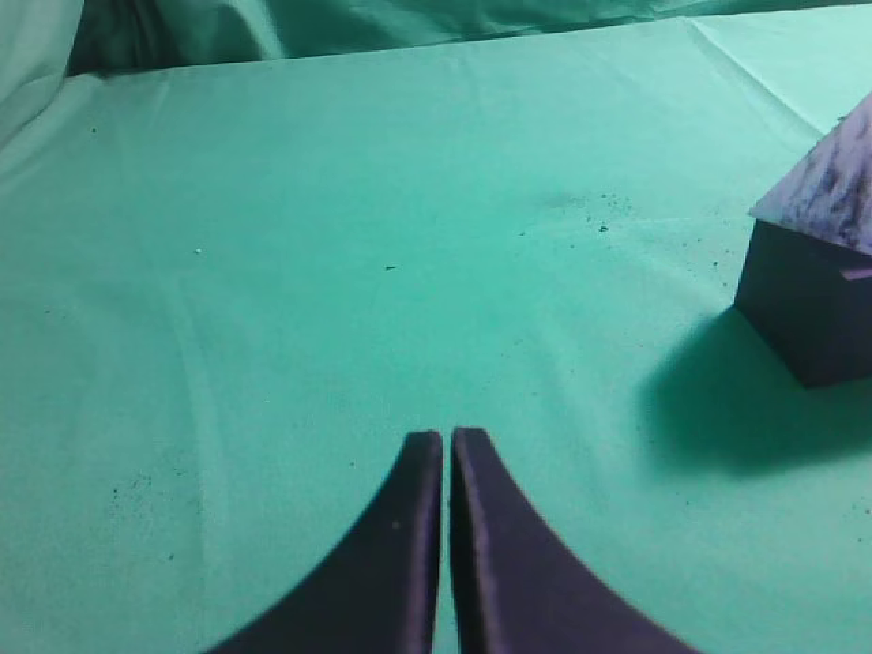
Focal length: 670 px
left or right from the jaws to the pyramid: Right
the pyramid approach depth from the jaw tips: 17.7 cm
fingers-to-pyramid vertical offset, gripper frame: Up 1.2 cm
